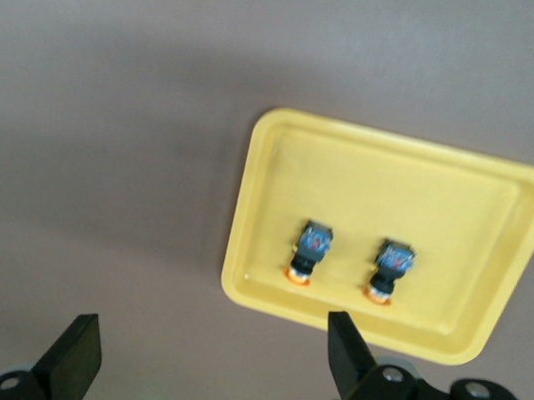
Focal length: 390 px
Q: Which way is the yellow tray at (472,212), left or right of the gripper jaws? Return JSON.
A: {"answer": "right"}
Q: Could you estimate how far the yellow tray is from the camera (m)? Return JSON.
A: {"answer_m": 0.448}
